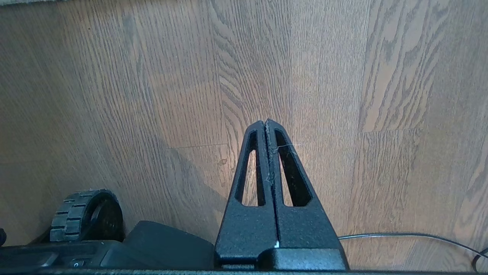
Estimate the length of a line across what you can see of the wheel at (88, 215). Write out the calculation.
Actual span ≈ 12.4 cm
Endpoints: (54, 215), (122, 215)
Span in the image = 122 - 54 = 68 px
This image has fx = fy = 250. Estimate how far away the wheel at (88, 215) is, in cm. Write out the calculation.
Depth = focal length * actual span / span in the image = 250 * 12.4 / 68 = 45.6 cm
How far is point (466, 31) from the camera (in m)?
0.392
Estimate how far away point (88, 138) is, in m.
0.476
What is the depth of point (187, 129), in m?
0.465
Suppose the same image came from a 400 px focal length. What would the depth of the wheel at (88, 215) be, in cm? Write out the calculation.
Depth = focal length * actual span / span in the image = 400 * 12.4 / 68 = 72.9 cm
